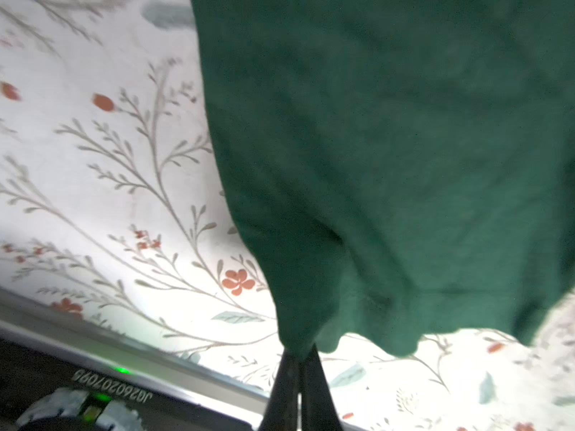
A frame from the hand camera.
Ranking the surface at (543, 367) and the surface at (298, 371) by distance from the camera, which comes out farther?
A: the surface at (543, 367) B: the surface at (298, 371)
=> A
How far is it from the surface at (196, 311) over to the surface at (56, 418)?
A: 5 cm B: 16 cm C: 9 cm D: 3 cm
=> C
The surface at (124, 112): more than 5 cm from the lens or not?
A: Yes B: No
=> A
